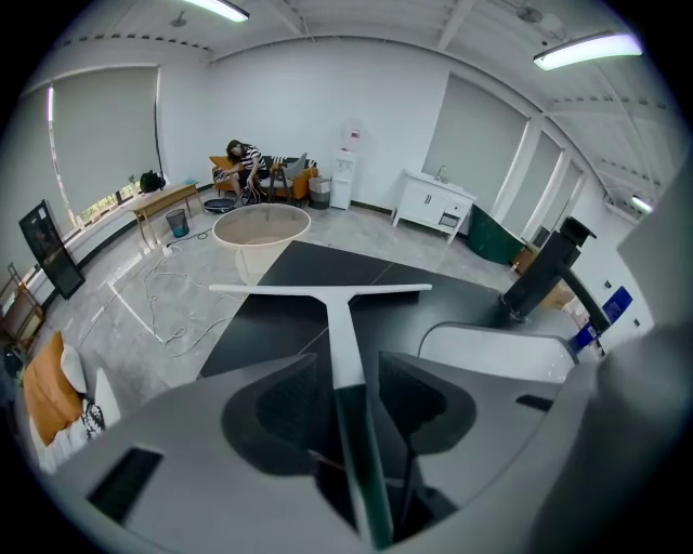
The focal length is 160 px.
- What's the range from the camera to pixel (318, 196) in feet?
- 6.9 ft
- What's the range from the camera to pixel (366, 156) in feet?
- 6.8 ft
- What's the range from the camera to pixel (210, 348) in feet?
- 2.2 ft
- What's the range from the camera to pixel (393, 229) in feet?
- 7.0 ft
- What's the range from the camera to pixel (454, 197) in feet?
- 6.0 ft
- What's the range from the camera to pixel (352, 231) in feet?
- 6.3 ft
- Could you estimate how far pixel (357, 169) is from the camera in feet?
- 7.3 ft
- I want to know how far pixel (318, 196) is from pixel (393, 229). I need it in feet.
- 3.7 ft
